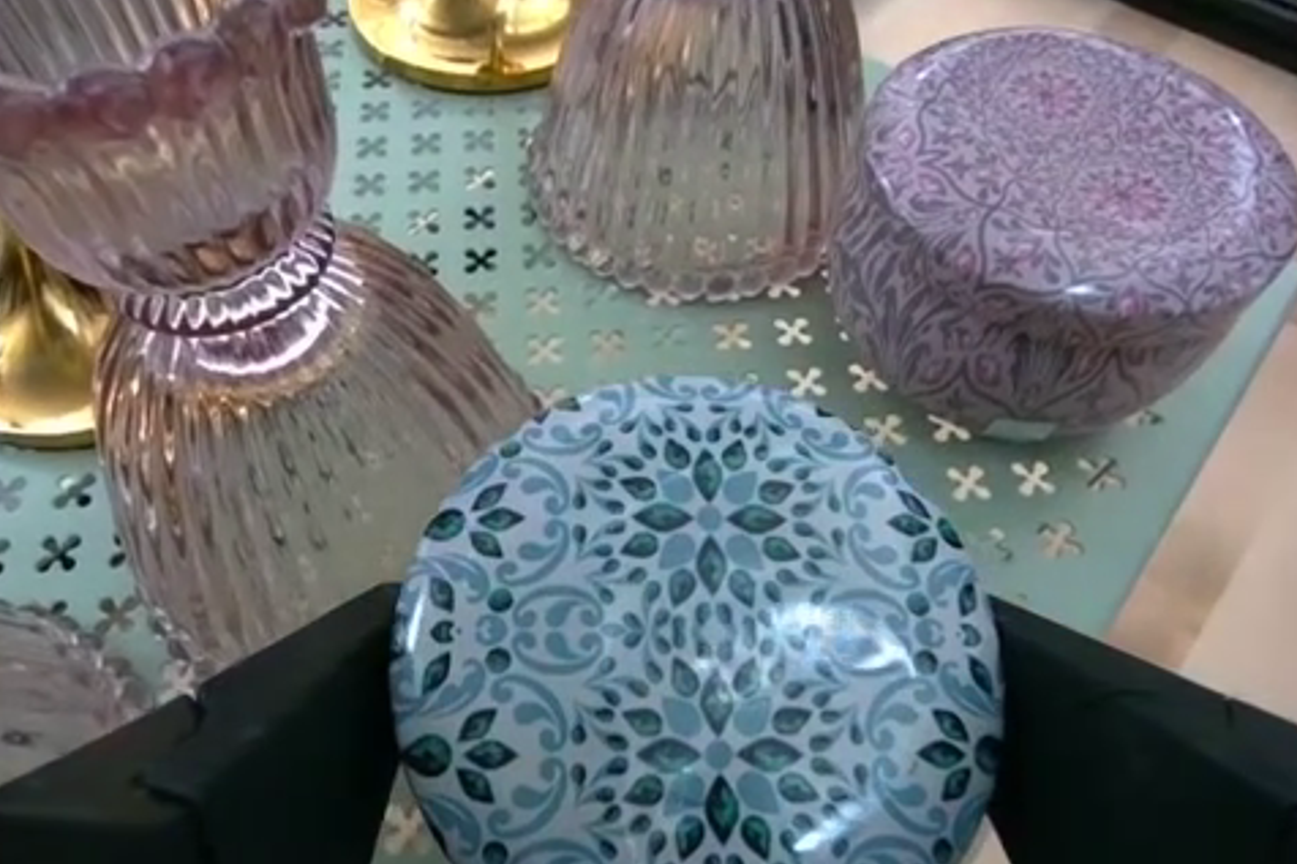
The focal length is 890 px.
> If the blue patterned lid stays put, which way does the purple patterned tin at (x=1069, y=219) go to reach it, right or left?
left
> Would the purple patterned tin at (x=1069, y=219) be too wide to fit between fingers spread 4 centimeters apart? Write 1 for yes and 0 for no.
1
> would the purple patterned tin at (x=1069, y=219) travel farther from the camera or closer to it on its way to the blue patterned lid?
closer
